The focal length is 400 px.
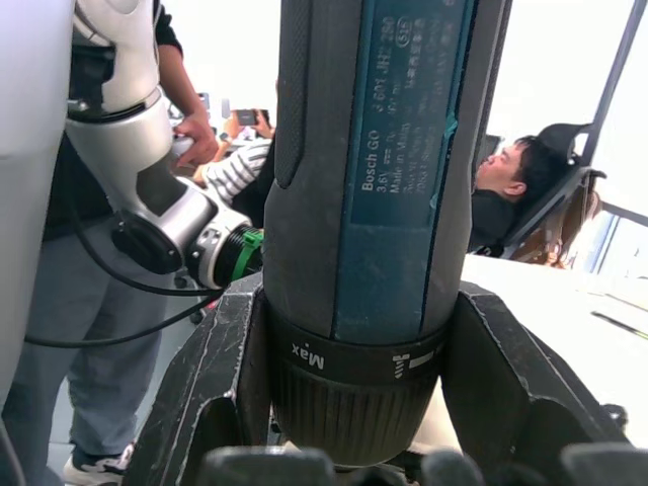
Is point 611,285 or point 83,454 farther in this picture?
point 83,454

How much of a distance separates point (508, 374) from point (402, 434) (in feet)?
0.111

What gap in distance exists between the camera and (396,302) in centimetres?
6.8

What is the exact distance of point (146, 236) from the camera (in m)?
0.300

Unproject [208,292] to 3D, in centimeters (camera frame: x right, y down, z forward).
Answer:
(-9.4, 3.7, 31.5)

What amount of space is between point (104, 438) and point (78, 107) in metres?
0.865

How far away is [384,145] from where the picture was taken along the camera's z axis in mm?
60

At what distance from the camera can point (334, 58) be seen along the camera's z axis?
0.058 meters

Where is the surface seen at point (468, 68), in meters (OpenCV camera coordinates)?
(0.021, -0.027, 0.059)

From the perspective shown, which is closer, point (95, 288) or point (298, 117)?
point (298, 117)

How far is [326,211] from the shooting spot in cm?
6.4

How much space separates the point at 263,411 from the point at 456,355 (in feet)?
0.128

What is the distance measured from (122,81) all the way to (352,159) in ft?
0.796

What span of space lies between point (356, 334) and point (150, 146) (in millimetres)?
262

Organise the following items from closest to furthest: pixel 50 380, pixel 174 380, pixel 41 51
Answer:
1. pixel 174 380
2. pixel 41 51
3. pixel 50 380

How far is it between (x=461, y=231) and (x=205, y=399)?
0.049 metres

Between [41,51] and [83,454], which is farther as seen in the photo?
[83,454]

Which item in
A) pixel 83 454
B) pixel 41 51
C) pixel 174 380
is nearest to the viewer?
pixel 174 380

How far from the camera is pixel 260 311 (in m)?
0.077

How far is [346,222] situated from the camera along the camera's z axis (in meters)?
0.064

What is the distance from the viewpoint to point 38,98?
199 millimetres

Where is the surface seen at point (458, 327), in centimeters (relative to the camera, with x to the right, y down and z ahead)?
(2.6, 1.6, 7.8)

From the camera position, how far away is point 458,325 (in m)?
0.078
